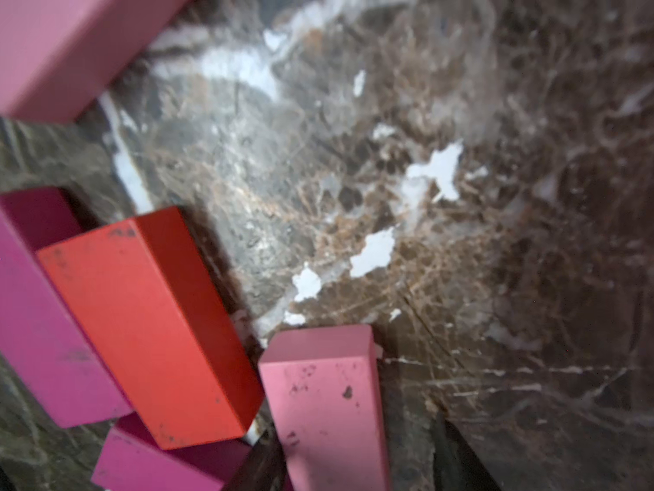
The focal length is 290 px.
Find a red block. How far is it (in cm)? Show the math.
Position in the image: (130, 278)
Opposite edges: (104, 226), (209, 441)
Apparent size = √((209 − 104)² + (441 − 226)²) = 239 px
True size ≈ 6.0 cm
Distance from the camera = focal length × true size ÷ apparent size = 290 × 6.0 ÷ 239 = 7.3 cm
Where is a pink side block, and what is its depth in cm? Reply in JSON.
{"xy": [40, 55], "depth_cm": 5.4}
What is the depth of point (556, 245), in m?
0.072
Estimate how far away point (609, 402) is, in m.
0.087
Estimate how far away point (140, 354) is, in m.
0.075
